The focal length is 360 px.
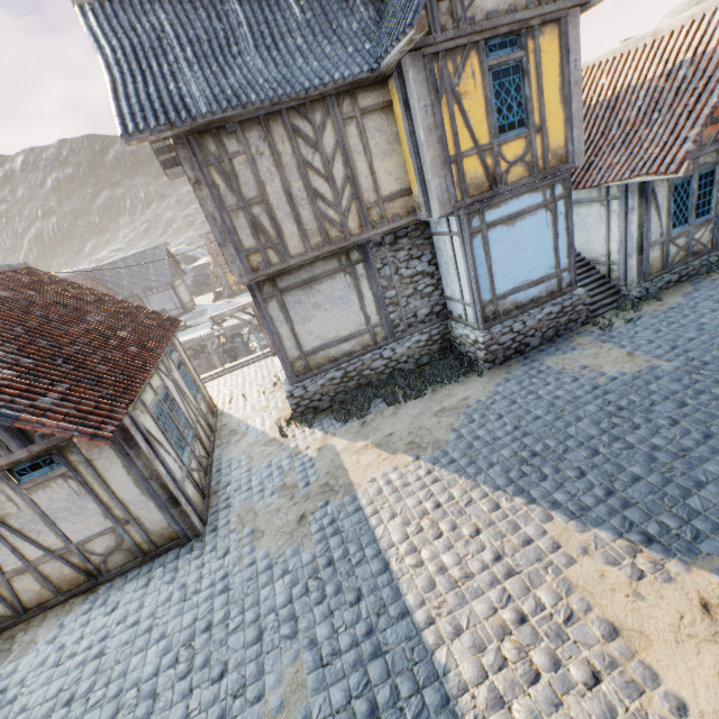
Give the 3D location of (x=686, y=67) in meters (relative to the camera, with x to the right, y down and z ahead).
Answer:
(7.47, -6.65, 8.20)

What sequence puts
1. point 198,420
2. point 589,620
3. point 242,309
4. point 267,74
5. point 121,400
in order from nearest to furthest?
point 589,620, point 121,400, point 267,74, point 198,420, point 242,309

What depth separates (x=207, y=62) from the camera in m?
6.99

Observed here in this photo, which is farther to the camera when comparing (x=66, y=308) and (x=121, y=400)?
(x=66, y=308)

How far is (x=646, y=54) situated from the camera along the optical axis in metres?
9.20

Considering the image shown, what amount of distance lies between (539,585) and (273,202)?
8.08 m

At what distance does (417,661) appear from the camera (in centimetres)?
426

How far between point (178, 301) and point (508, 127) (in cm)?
3147

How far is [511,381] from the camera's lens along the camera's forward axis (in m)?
8.62

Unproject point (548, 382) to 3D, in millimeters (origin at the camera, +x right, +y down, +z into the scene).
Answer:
(4291, 522, 8148)

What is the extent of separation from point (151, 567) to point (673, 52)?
53.1 feet

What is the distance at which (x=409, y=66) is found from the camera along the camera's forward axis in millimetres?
6879

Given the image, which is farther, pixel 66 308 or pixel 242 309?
pixel 242 309

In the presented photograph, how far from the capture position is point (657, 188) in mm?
9266

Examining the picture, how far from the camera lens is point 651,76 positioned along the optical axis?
8.92 m

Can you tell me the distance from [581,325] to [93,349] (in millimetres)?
11826

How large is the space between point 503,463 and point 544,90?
313 inches

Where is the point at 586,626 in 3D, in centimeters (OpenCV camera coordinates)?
(257, 302, 407)

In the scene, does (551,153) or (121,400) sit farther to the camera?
(551,153)

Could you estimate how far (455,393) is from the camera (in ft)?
29.1

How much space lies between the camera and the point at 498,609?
4477mm

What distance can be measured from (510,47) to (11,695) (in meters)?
14.2

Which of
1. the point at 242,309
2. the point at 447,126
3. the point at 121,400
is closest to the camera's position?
the point at 121,400
